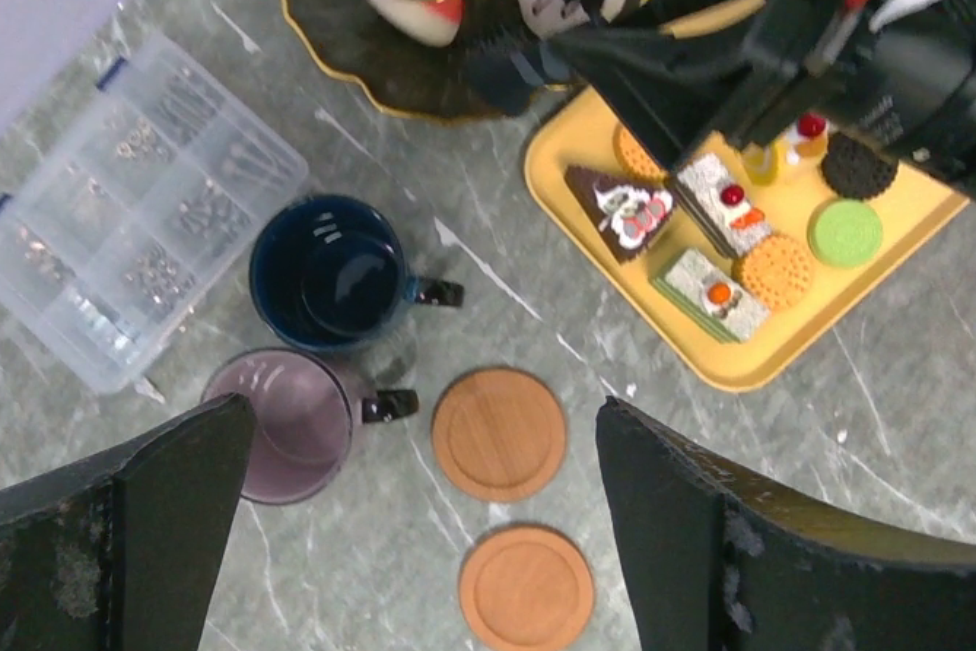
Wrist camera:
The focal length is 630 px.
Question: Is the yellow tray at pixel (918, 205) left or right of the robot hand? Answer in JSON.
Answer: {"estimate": "right"}

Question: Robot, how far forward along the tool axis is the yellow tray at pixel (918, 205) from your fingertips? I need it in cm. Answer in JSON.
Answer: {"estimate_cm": 24.8}

